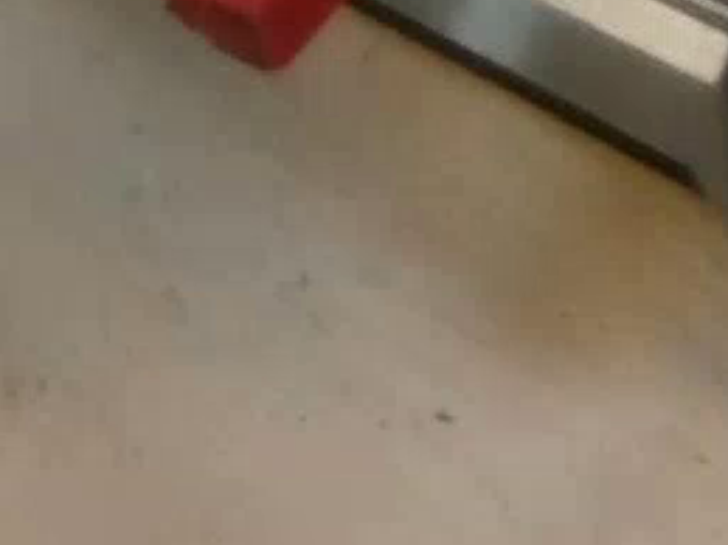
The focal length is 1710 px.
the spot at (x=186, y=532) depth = 0.380m
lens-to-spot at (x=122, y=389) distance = 0.405m
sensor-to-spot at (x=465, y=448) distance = 0.375m
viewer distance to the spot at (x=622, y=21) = 0.363m
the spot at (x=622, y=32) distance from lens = 0.363m
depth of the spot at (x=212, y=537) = 0.379m
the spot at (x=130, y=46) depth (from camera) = 0.463m
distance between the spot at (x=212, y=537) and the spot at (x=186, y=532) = 0.006m
